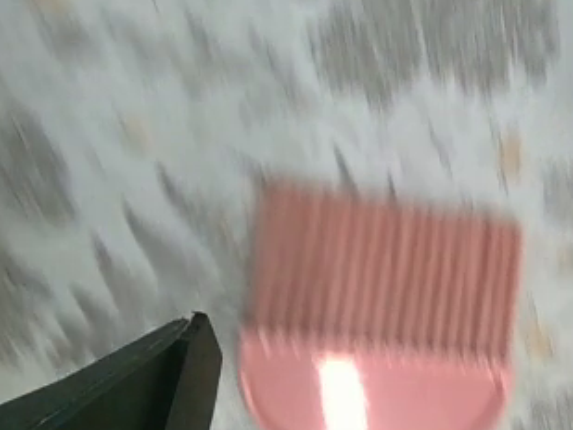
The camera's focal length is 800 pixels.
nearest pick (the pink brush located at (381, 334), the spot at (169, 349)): The spot at (169, 349)
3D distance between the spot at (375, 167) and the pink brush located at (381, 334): 3 inches
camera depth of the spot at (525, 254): 14 inches
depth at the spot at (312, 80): 14 inches
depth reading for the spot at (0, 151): 13 inches
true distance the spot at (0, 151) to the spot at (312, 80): 5 inches
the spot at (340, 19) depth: 14 inches
